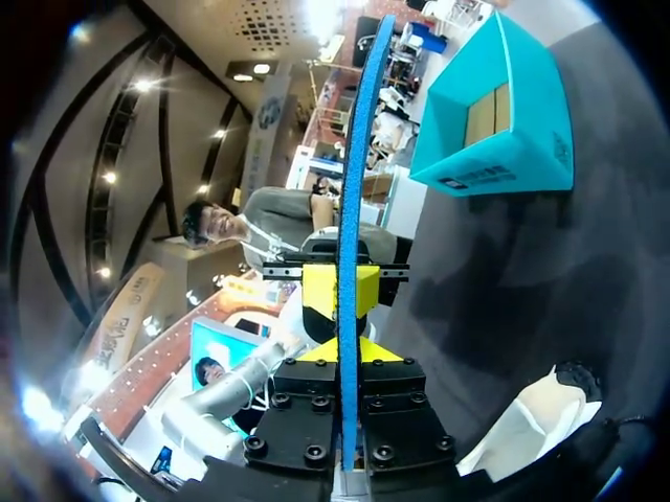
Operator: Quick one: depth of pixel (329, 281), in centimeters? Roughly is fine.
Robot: It's 12 centimeters away.
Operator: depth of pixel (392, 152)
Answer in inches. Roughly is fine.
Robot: Maybe 90 inches.
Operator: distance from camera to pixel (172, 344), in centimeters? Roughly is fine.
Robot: It's roughly 251 centimeters from the lens.
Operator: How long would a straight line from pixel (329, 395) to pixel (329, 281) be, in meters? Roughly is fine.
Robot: That's roughly 0.06 meters.
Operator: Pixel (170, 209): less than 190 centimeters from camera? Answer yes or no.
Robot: No
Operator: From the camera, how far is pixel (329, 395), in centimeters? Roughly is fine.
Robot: 7 centimeters.
